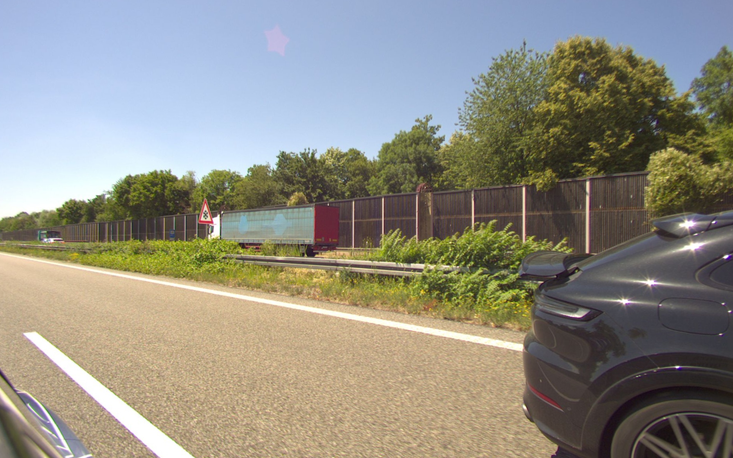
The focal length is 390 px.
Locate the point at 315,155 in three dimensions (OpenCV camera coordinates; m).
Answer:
(-6.22, -8.73, 47.44)

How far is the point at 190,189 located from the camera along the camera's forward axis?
6651 centimetres

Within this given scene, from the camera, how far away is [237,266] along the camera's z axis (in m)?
13.6

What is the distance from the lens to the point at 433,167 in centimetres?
5380

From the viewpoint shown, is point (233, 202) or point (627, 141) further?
point (233, 202)

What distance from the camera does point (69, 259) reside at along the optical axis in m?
24.8

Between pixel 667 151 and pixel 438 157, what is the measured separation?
3285 centimetres

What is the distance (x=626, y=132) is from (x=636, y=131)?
172 centimetres

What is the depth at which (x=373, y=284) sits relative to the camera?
31.3 ft

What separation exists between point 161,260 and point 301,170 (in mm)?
30877

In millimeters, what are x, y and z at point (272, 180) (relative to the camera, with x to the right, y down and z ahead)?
(-11942, -5977, 49156)

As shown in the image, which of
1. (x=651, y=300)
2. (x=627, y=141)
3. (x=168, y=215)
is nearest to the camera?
(x=651, y=300)

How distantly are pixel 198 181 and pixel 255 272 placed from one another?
197ft

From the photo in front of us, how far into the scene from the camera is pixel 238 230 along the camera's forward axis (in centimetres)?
3574

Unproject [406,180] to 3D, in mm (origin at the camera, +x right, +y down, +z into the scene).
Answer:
(5439, -6420, 52921)

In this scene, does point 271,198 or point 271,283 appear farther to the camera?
point 271,198

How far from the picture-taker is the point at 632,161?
24315mm

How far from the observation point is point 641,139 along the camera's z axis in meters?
24.7

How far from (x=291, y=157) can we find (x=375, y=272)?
44.6 m

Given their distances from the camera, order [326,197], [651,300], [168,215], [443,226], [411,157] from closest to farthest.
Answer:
1. [651,300]
2. [443,226]
3. [326,197]
4. [411,157]
5. [168,215]

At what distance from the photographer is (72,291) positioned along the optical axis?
1068 cm

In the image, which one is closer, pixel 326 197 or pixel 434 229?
pixel 434 229

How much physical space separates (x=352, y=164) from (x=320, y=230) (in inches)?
1714
